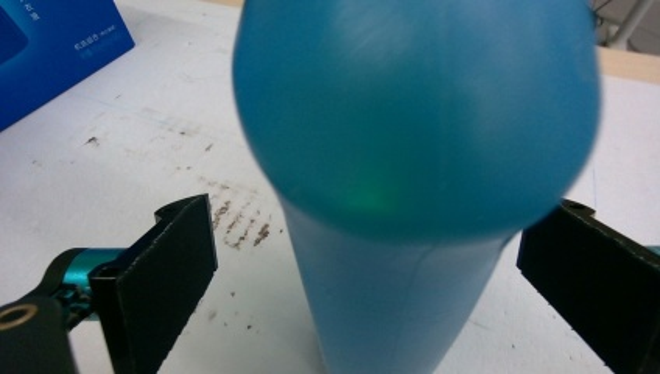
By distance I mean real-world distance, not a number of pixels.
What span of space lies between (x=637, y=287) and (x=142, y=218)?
0.244 meters

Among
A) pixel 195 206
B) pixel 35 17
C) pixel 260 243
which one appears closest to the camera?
pixel 195 206

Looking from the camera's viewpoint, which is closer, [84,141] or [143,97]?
[84,141]

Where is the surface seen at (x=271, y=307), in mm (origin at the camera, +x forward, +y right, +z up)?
(186, -32, -66)

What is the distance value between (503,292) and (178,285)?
17.2cm

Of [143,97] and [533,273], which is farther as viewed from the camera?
[143,97]

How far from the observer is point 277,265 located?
0.660ft

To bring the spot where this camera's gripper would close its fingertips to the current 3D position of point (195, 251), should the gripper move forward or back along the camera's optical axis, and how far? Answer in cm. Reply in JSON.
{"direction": "back", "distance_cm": 2.1}

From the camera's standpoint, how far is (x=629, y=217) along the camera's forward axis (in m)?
0.211

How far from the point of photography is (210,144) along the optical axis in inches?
10.54

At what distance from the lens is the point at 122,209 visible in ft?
0.757

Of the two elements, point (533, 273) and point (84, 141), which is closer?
point (533, 273)

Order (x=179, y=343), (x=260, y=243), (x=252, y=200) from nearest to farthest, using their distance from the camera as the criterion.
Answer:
(x=179, y=343) < (x=260, y=243) < (x=252, y=200)

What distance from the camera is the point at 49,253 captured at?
0.211 metres

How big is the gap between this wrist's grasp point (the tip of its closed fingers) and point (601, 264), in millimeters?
65

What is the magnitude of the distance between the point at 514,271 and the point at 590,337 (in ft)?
0.422

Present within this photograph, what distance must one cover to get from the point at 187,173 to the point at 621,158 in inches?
12.43

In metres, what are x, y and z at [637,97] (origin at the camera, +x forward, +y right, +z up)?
(0.282, 0.259, 0.075)

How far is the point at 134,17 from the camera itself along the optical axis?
0.414m

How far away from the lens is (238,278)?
0.197m

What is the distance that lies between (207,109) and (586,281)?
287mm

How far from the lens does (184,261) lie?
0.279 ft

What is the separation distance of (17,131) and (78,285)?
315 mm

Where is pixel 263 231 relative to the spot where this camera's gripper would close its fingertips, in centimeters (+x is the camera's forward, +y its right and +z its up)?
(10.4, -5.1, -2.2)

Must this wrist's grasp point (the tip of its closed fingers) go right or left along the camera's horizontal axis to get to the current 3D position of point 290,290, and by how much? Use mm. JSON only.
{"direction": "left", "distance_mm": 31}

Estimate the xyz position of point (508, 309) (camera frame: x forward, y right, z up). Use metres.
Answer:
(0.179, 0.095, -0.065)

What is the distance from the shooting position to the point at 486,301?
18.2 cm
